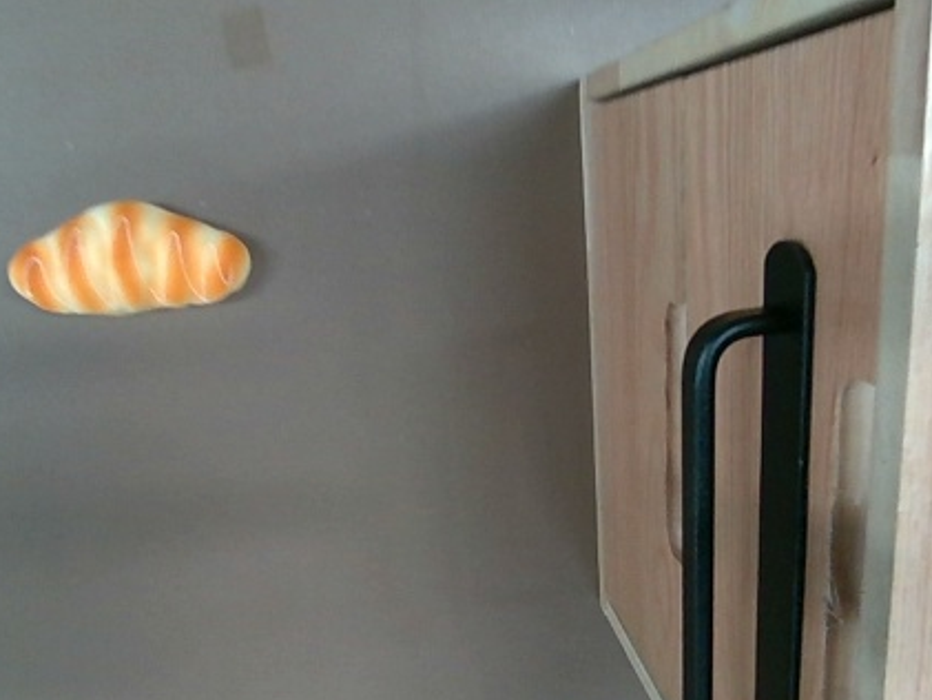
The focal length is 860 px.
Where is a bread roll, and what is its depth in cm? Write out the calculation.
Location: (127, 260)
Edge pixels: (7, 272), (244, 242)
Span in pixels = sqrt((244 - 7)^2 + (272 - 242)^2) = 239 px
Actual span: about 13.6 cm
Depth = focal length * actual span / span in pixels = 860 * 13.6 / 239 = 48.9 cm
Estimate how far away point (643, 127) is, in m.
0.394
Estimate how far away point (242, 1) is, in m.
0.474
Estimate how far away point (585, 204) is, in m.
0.507
